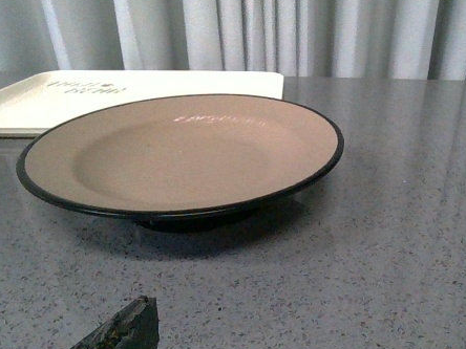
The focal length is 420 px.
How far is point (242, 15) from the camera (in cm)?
66.2
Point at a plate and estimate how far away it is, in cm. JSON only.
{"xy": [185, 157], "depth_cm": 35.0}
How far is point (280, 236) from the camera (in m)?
0.282
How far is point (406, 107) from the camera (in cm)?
54.7
